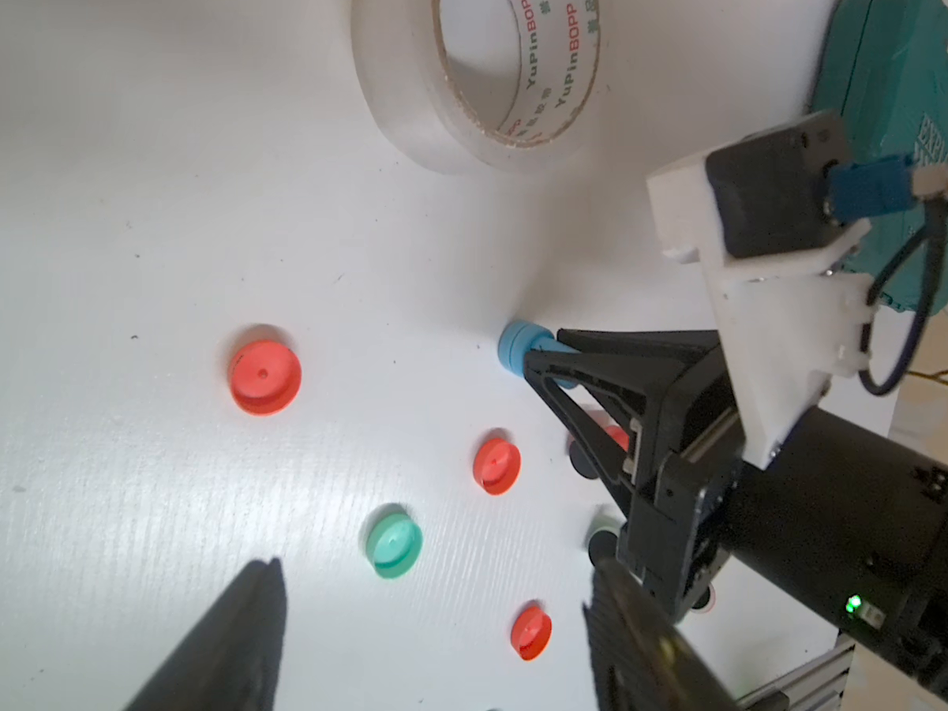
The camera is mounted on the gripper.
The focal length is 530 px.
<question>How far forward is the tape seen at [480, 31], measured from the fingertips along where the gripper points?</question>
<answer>19.5 centimeters.</answer>
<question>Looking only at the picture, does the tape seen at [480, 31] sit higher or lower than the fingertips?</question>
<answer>Higher.</answer>
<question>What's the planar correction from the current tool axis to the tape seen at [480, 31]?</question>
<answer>1.9 centimeters right; 7.8 centimeters up.</answer>
